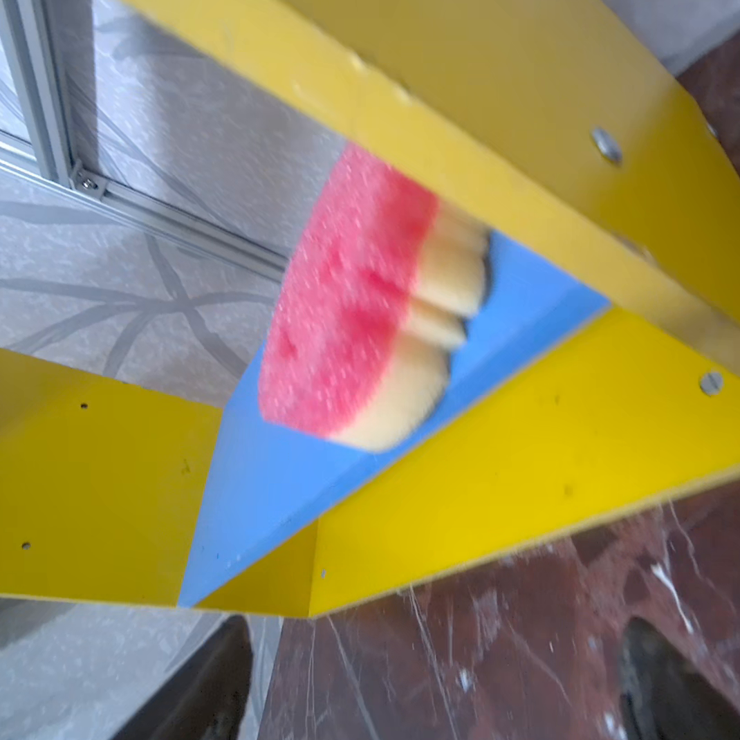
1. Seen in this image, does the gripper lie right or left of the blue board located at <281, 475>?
Right.
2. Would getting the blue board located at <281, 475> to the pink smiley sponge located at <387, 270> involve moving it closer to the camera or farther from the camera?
Closer.
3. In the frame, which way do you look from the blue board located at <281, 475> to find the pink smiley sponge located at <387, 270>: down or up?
Up.
